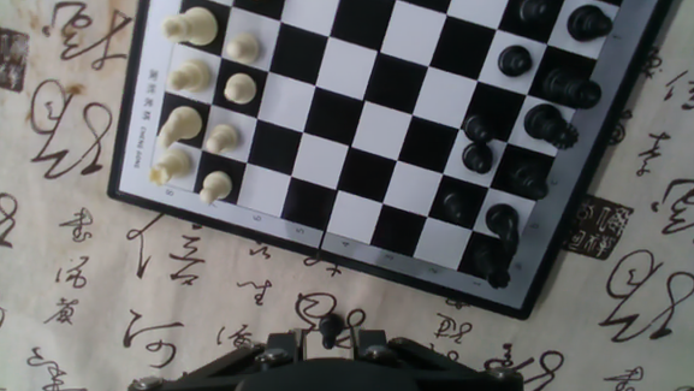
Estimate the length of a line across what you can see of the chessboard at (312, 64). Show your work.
Real size ≈ 21.8 cm
Edges: (138, 13), (601, 150)
Size in pixels = √((601 - 138)² + (150 - 13)²) = 483 px
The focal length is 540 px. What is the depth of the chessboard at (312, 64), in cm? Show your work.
Distance from the camera = focal length × real size / size in pixels = 540 × 21.8 / 483 = 24.4 cm
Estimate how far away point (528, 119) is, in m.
0.238
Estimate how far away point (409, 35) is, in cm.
23.7
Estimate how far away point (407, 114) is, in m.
0.248
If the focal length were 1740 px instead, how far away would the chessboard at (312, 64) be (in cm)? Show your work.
Distance from the camera = focal length × real size / size in pixels = 1740 × 21.8 / 483 = 78.5 cm
